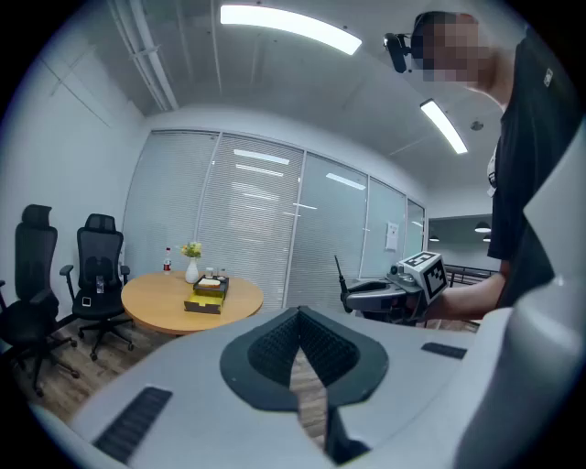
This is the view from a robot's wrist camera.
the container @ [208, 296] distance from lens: 30.1 inches
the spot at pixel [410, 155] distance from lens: 84.3 inches
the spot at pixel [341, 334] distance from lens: 2.5 inches
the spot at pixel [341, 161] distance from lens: 71.7 inches
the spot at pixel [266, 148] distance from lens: 61.2 inches
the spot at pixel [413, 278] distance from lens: 7.7 inches
